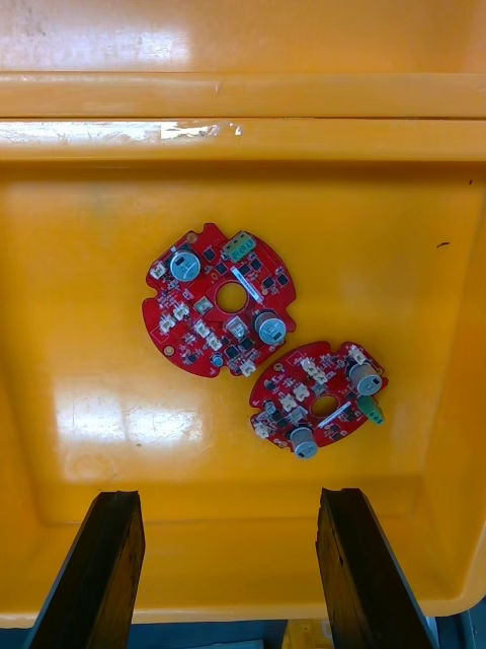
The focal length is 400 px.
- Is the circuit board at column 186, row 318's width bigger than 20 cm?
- no
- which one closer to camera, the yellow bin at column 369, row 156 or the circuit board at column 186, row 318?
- the yellow bin
